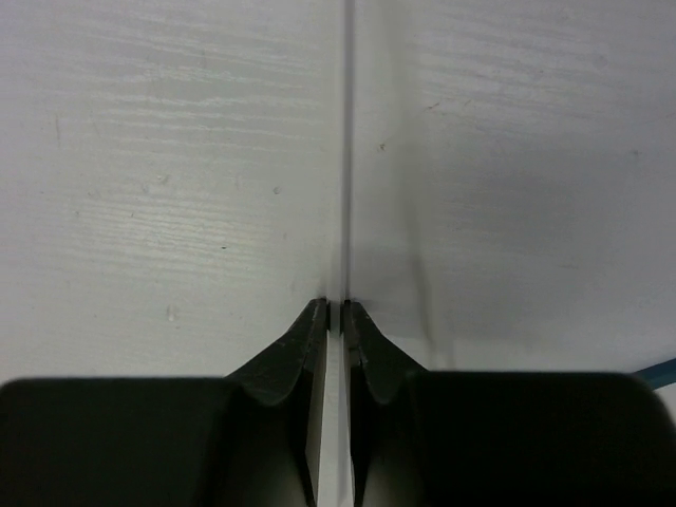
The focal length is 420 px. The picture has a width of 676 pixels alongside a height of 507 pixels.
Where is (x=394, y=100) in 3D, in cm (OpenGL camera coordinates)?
(1.8, 4.4, -12.1)

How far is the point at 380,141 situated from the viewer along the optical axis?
0.126m

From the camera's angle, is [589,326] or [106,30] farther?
[589,326]

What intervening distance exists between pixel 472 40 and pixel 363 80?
0.031 meters

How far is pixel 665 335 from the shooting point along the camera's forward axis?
147mm

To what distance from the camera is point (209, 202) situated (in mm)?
136

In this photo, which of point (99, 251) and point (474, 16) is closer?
point (474, 16)

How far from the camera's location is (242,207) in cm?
13.7

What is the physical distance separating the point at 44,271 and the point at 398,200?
13.0 centimetres

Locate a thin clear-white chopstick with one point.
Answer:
(345,158)

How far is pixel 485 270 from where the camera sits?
141 mm

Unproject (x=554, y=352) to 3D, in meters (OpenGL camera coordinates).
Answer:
(0.081, -0.037, -0.153)

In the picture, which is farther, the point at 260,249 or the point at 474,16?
the point at 260,249

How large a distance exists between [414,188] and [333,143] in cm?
2.9

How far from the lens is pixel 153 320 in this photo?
15.6 centimetres

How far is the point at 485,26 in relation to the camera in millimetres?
112

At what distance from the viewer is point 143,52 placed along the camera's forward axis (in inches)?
4.68
